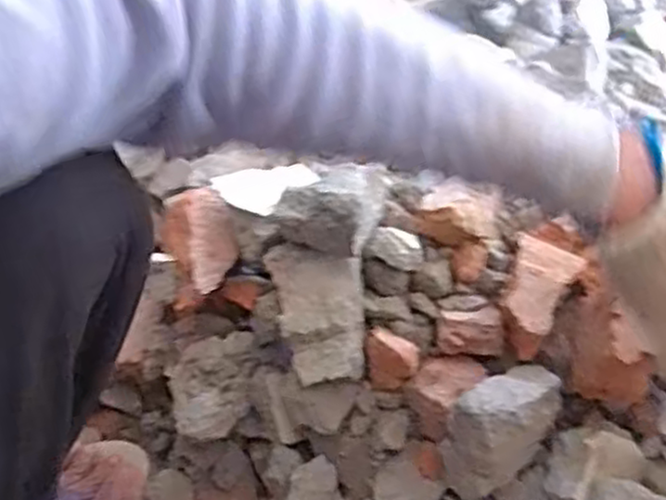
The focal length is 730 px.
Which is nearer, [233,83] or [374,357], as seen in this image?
[233,83]

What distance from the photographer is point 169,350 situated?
59.3 centimetres

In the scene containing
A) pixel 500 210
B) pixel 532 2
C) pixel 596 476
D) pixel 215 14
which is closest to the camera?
pixel 215 14

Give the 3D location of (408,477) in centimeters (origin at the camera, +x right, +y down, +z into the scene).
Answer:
(5.2, 15.6, 50.0)

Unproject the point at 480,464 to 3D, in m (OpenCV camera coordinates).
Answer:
(0.090, 0.130, 0.439)

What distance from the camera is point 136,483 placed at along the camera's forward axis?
1.886ft

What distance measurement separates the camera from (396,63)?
0.930 feet

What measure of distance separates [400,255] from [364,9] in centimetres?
22.9

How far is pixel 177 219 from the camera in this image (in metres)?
0.58

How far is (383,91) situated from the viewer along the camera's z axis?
0.29 metres

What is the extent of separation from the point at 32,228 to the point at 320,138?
11.4 centimetres

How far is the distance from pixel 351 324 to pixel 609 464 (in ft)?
0.64

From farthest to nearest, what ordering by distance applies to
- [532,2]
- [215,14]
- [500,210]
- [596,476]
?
[532,2], [500,210], [596,476], [215,14]

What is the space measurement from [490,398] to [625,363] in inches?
3.60

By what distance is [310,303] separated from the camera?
497 mm

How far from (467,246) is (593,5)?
295 millimetres

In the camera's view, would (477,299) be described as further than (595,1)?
No

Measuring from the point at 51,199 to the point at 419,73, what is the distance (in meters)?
0.15

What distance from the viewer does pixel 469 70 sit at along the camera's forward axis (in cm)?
30.8

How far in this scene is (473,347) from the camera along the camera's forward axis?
487 millimetres

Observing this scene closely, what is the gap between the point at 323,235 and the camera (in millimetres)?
487

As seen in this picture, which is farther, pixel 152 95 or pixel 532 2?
pixel 532 2

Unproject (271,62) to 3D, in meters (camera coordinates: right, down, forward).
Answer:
(-0.023, -0.070, 0.274)
